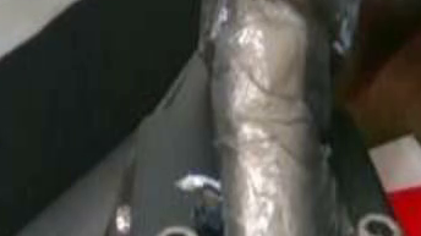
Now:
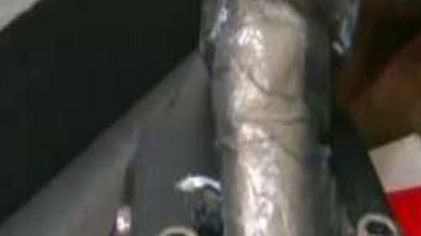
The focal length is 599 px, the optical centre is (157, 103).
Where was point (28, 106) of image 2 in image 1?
[77, 92]
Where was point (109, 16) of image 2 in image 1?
[154, 7]
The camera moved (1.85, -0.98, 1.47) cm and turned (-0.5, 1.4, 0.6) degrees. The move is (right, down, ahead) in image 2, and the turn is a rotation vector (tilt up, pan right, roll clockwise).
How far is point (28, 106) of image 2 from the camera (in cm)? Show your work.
In image 1: (77, 92)
Lens distortion: small
Without the rotation = (77, 92) rotated by (0.5, -1.4, -0.6) degrees = (62, 88)
Parallax in x = 62 - 28 = 34 px
Pixels from centre = 62 - 157 = -95 px
Depth = (focal length * move right - pixels from centre * move ahead) / parallax = (599 * 1.85 - (-95) * 1.47) / 34 = (1108.15 - (-139.65)) / 34 = 1247.8 / 34 = 36.7 cm
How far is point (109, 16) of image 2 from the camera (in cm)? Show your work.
In image 1: (154, 7)
Lens distortion: small, but non-square pixels can throw off triangulation
Estimated depth: about 37.8 cm
